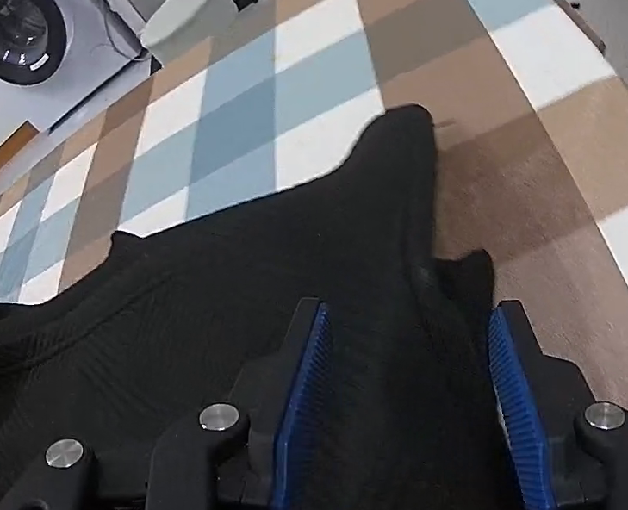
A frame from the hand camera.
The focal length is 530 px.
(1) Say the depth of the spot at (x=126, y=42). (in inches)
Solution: about 71.6 in
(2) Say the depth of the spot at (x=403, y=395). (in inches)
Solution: about 5.8 in
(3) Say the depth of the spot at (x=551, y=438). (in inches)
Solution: about 2.8 in
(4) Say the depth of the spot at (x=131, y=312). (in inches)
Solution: about 9.9 in
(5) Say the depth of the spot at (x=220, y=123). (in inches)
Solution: about 13.4 in
